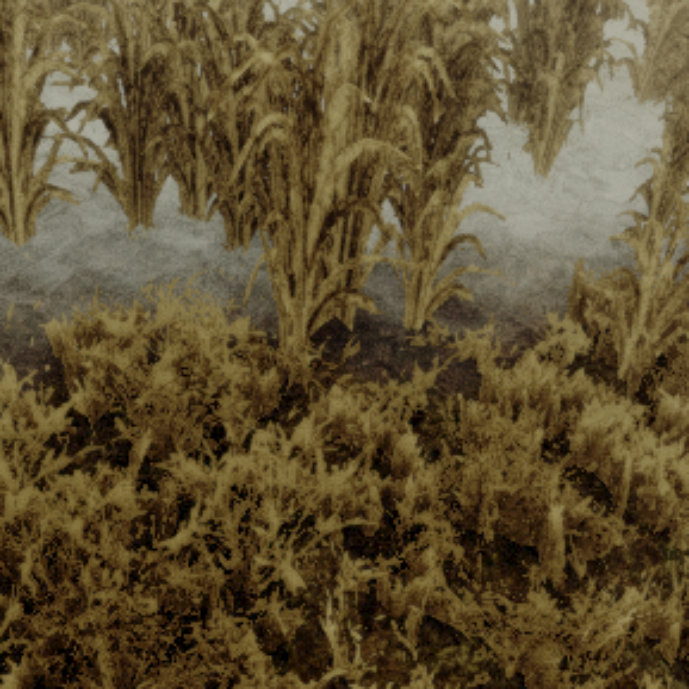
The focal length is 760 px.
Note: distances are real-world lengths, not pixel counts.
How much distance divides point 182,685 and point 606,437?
2042 mm

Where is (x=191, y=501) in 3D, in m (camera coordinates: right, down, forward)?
(-0.60, 0.63, 3.48)

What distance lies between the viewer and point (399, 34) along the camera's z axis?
530cm

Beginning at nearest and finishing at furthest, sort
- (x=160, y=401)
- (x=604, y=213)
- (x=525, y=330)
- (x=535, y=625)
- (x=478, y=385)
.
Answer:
1. (x=535, y=625)
2. (x=160, y=401)
3. (x=478, y=385)
4. (x=525, y=330)
5. (x=604, y=213)

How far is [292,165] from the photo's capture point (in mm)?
3216

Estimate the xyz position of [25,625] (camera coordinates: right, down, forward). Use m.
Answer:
(-1.02, 0.90, 2.92)

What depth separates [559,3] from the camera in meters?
5.37

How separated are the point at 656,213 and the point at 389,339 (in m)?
2.05

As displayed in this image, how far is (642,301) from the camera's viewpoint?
3883 mm

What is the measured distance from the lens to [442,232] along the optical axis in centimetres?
399

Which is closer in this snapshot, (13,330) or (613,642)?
(613,642)

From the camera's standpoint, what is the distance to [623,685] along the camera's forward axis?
9.79 ft

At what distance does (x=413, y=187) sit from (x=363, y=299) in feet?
2.40

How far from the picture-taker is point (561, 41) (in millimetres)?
5686

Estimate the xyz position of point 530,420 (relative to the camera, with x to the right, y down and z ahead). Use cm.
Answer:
(91, 35, 364)

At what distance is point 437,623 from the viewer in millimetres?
3137

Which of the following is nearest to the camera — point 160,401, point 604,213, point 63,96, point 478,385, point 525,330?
point 160,401

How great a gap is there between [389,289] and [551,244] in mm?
1398

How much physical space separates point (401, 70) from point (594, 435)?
2.03 m

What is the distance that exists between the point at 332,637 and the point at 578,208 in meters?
4.05

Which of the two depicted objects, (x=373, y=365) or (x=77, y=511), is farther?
(x=373, y=365)

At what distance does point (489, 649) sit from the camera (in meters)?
3.07

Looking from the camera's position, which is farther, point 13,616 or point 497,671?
point 497,671
